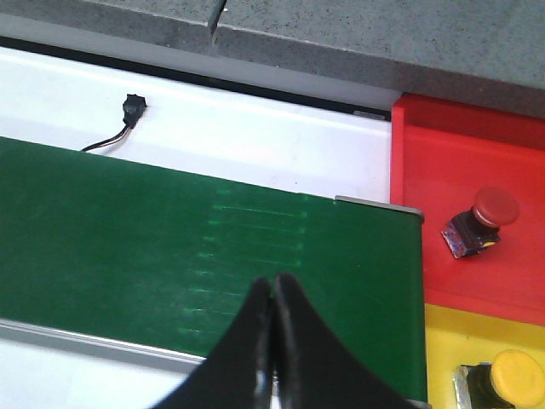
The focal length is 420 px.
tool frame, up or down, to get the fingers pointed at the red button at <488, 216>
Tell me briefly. The gripper should go down.
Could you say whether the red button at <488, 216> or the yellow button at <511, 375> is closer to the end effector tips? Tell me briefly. closer: the yellow button
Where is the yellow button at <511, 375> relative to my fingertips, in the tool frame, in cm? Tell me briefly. You'd move 16 cm right, 15 cm down and 13 cm forward.
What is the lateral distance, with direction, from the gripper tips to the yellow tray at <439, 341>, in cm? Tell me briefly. 15 cm right or so.
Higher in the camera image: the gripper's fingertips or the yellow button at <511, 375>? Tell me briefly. In the camera image, the gripper's fingertips appear higher than the yellow button at <511, 375>.
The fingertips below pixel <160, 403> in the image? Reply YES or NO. NO.
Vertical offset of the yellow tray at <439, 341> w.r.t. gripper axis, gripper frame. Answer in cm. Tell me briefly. Around 18 cm down, I think.
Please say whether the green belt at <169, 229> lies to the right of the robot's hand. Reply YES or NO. NO
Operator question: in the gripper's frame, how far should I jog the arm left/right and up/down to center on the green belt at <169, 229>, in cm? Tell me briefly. Move the gripper 8 cm left and 7 cm down.
